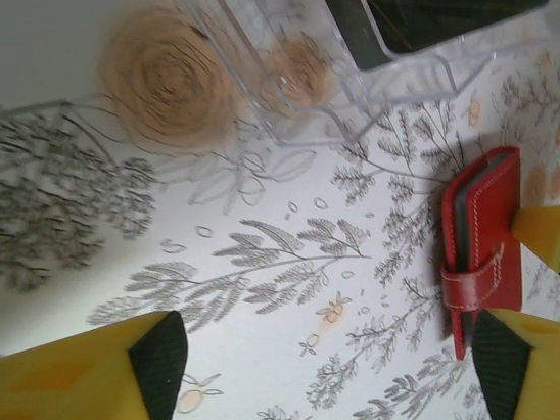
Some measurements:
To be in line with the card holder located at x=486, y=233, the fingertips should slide 0.081 meters to the right.
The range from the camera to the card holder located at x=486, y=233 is 0.199 meters.
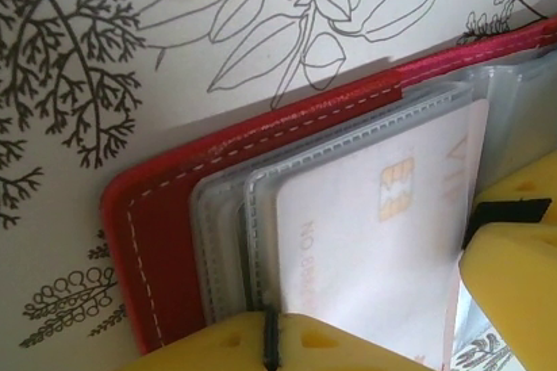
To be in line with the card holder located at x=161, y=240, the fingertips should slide 0.017 meters to the left.
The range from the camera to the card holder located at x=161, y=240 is 0.079 meters.
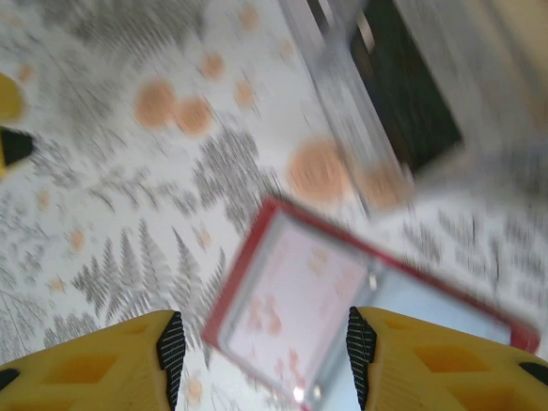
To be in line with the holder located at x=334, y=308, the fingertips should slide 0.041 meters to the right.
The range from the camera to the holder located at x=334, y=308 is 0.206 meters.
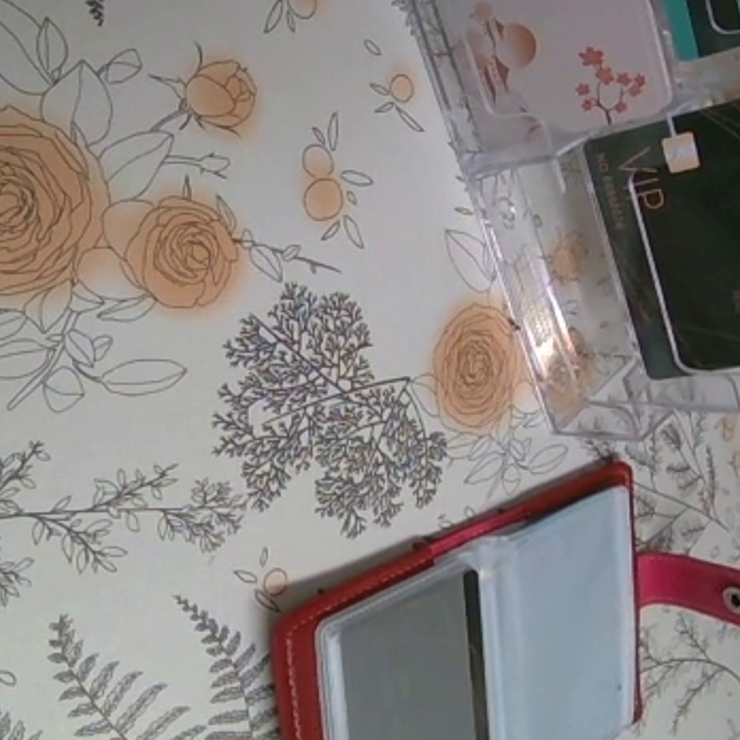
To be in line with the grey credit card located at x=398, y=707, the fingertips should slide 0.008 meters to the right.
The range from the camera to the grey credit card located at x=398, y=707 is 0.234 meters.
